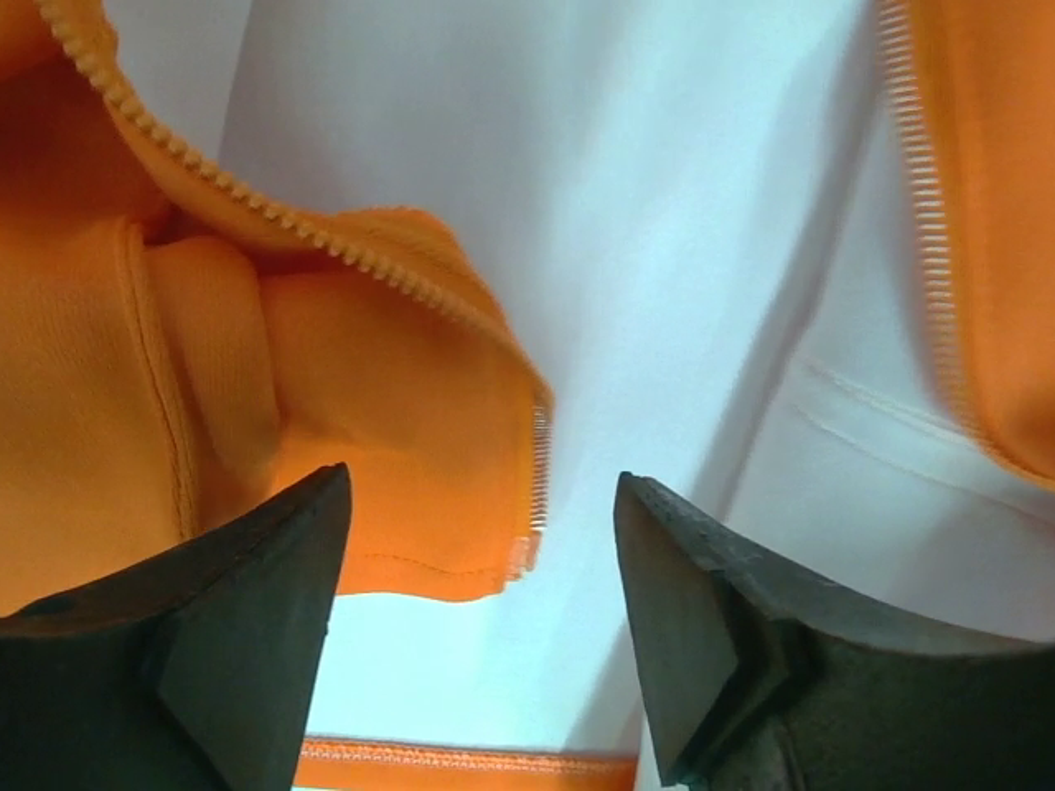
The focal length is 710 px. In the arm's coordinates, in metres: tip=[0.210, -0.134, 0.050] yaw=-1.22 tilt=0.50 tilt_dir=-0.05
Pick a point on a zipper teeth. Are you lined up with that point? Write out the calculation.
Zipper teeth: pixel (276, 215)
Going straight down, the gripper lands at: (459, 448)
Gap right in the picture ~ -0.034 m
Gap up in the picture ~ 0.057 m
Picture right, in the arm's axes = (cos(yaw), sin(yaw)) = (cos(-1.22), sin(-1.22)) = (0.344, -0.939)
Picture up, in the arm's axes = (-sin(yaw), cos(yaw)) = (0.939, 0.344)
Move = gap right * picture right + gap up * picture up = -0.034 * (0.344, -0.939) + 0.057 * (0.939, 0.344) = (0.042, 0.052) m
New position = tip + move = (0.210, -0.134) + (0.042, 0.052) = (0.252, -0.082) m
Distance to move = sqrt(0.042**2 + 0.052**2) = 0.067 m
Lined up (within 0.02 m)? 0.067 >= 0.02, so no
